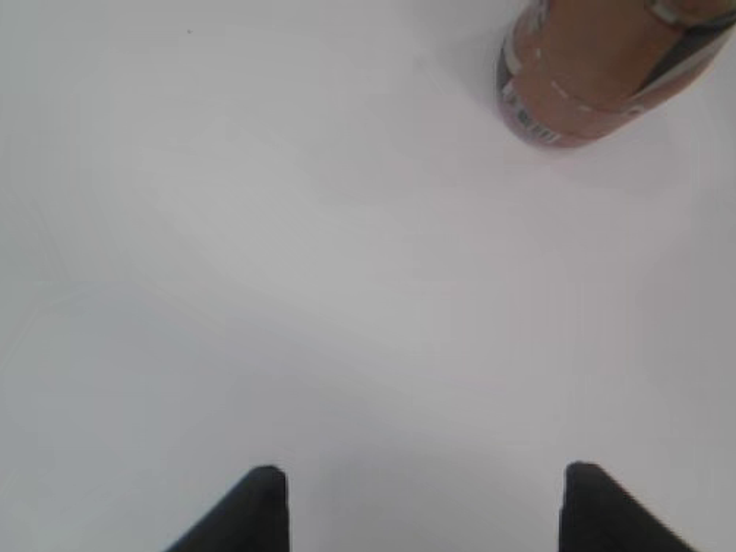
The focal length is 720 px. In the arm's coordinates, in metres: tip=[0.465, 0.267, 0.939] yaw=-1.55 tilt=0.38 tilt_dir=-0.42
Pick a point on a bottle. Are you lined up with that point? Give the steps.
Bottle: at (583, 65)
Going straight down, the gripper lands at: (350, 396)
Offset right in the image ≈ 0.065 m
Offset up in the image ≈ 0.110 m
Image right, in the arm's axes = (cos(yaw), sin(yaw)) = (cos(-1.55), sin(-1.55)) = (0.021, -1.000)
Image up, in the arm's axes = (-sin(yaw), cos(yaw)) = (1.000, 0.021)
Move = offset right × image right + offset up × image up = 0.065 × (0.021, -1.000) + 0.110 × (1.000, 0.021) = (0.111, -0.063) m
New position = tip + move = (0.465, 0.267) + (0.111, -0.063) = (0.576, 0.204) m
Distance to move = √(0.111² + (-0.063)²) = 0.128 m
Lined up (within 0.02 m)? 0.128 ≥ 0.02, so no
